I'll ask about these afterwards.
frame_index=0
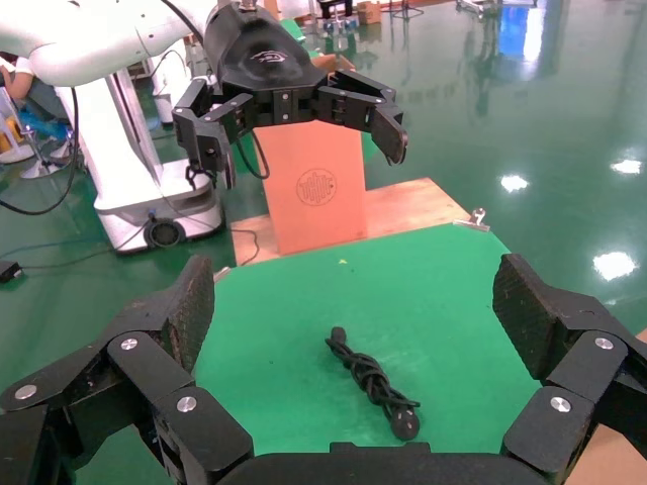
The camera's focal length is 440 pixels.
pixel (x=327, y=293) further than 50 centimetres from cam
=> yep
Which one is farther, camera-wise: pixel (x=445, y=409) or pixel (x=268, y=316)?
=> pixel (x=268, y=316)
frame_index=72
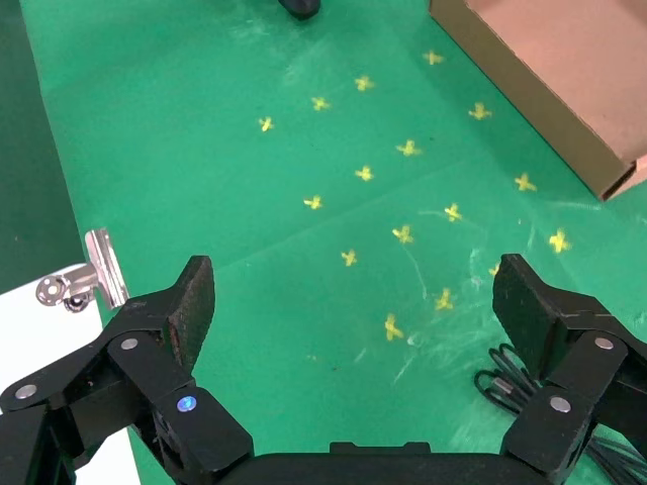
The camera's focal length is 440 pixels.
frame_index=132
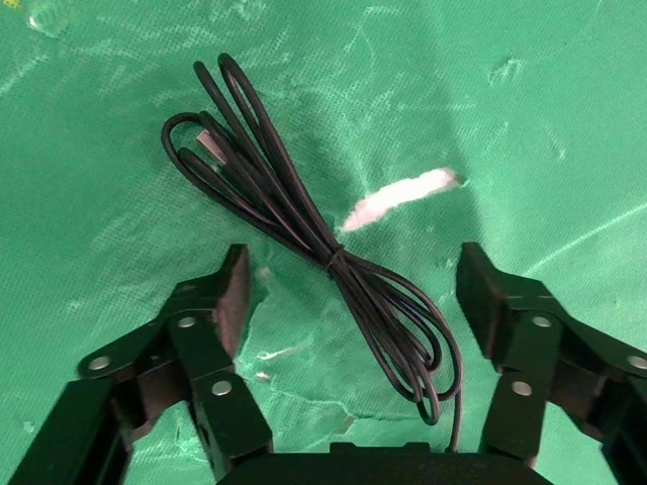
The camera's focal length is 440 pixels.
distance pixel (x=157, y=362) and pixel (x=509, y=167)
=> about 14.6 centimetres
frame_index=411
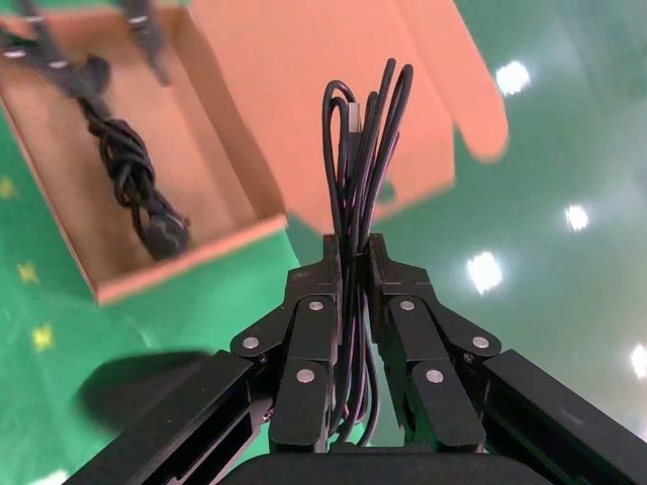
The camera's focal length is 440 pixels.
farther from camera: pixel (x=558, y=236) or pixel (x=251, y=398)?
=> pixel (x=558, y=236)
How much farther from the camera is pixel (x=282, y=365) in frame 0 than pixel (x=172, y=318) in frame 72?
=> 44.0 centimetres
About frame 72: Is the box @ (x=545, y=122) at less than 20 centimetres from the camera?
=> nope
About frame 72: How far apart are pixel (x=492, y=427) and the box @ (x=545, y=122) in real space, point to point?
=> about 24.0 centimetres
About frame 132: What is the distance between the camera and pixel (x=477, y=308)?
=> about 13.8 centimetres
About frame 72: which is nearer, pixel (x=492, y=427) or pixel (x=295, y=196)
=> pixel (x=492, y=427)
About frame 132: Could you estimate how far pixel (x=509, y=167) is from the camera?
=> about 17.5 centimetres
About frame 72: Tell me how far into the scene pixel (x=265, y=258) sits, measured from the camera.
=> about 35.5 centimetres
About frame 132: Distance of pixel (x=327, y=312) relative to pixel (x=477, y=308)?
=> about 5.9 centimetres
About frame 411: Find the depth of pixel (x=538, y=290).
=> about 83.0 centimetres
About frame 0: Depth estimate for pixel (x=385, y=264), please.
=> about 69.4 centimetres
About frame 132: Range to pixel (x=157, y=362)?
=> about 10.5 centimetres
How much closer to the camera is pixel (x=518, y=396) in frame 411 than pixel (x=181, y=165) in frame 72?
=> 30.3 centimetres
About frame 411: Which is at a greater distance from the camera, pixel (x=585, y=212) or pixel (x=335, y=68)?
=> pixel (x=585, y=212)
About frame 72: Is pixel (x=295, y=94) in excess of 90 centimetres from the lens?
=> nope
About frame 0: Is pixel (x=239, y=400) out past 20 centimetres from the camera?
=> yep
